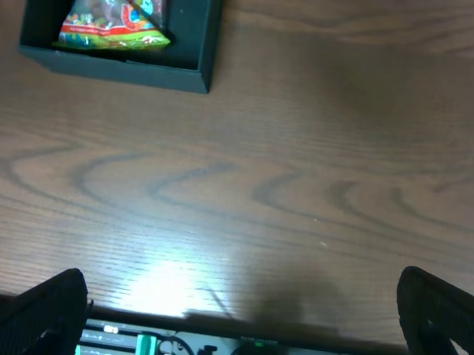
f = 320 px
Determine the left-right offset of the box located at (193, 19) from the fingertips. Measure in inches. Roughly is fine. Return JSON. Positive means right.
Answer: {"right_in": -2}
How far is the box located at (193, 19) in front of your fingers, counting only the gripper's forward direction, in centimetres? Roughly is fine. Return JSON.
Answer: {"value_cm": 39}
